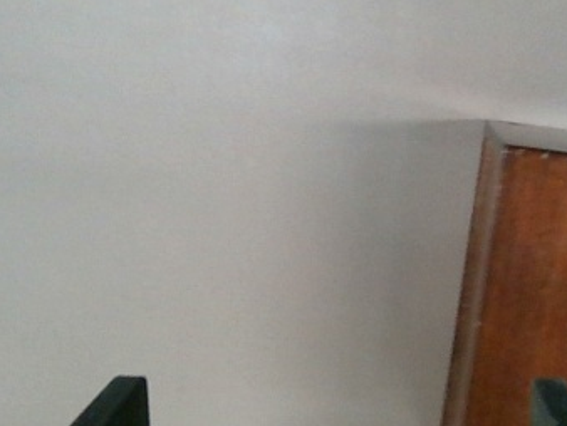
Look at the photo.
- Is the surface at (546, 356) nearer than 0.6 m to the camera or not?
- yes
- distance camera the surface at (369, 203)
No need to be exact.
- ~0.62 m
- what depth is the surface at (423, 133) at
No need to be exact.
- ~0.59 m
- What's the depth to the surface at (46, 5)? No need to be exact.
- ~0.66 m
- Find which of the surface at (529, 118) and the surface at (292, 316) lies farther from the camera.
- the surface at (292, 316)
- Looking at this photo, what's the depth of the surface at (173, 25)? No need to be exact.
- ~0.63 m
